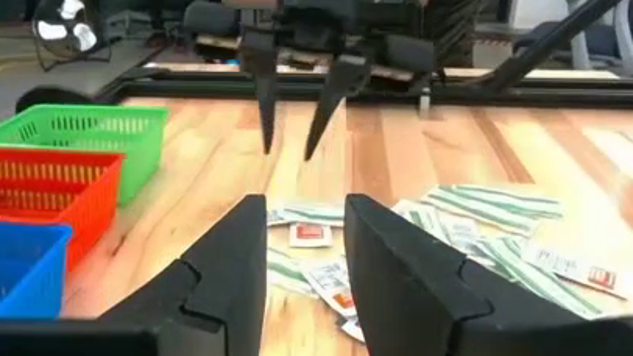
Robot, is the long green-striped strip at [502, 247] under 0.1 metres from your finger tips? no
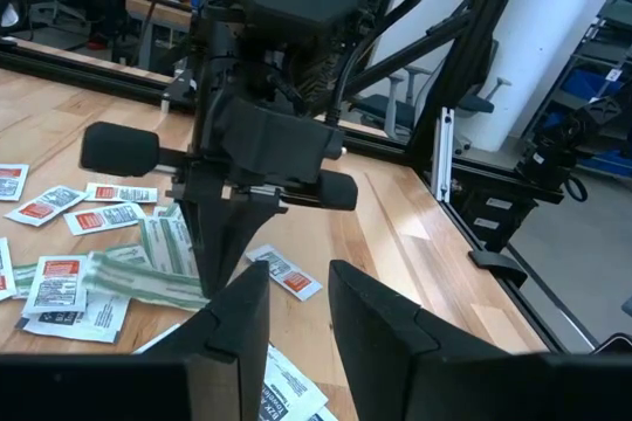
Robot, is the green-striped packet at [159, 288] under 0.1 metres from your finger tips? no
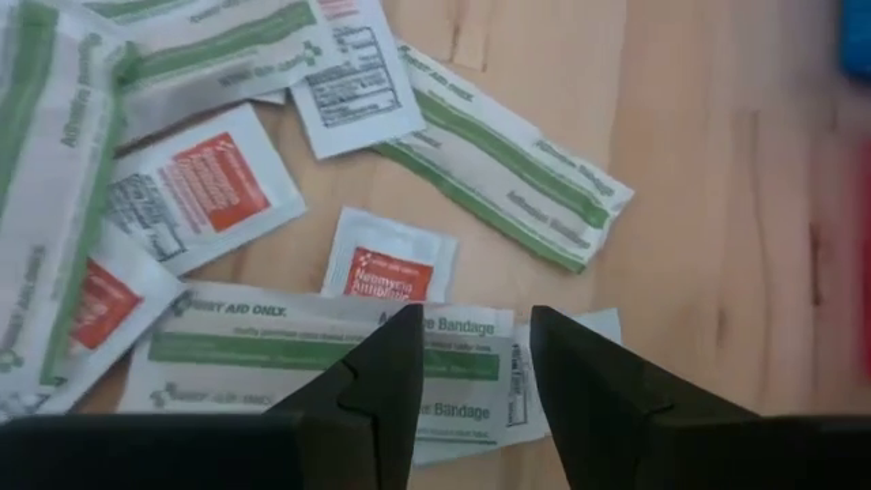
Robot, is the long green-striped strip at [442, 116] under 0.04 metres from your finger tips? no
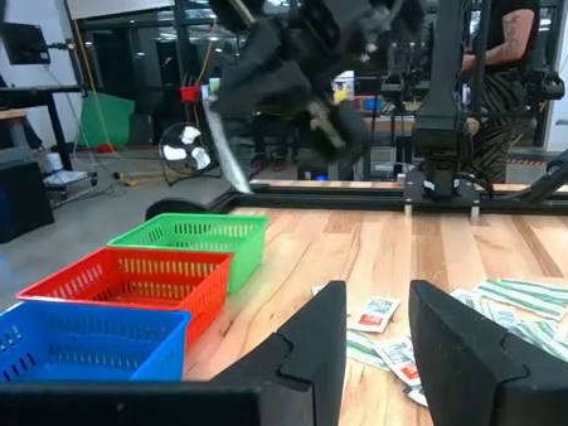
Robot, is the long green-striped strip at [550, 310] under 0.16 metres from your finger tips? no
